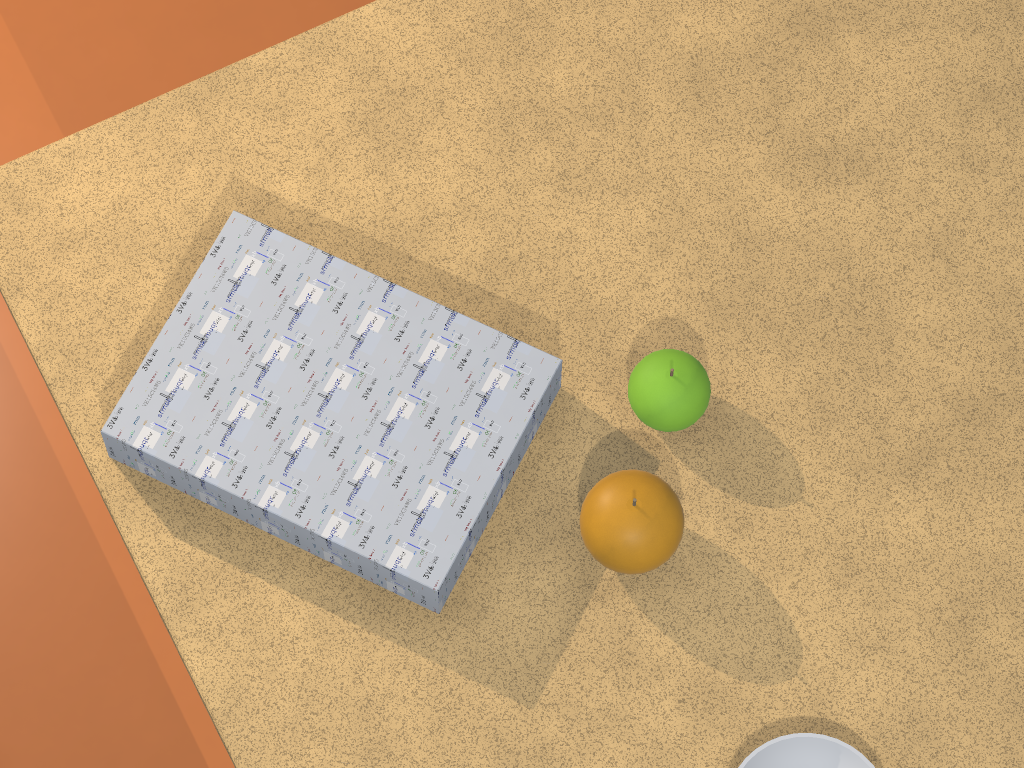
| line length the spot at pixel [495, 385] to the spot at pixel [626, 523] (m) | 0.16 |
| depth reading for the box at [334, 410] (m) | 2.14 |
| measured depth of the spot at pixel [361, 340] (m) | 2.16 |
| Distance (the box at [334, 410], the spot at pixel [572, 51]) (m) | 0.40 |
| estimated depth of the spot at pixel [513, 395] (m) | 2.14 |
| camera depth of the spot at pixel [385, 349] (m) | 2.16 |
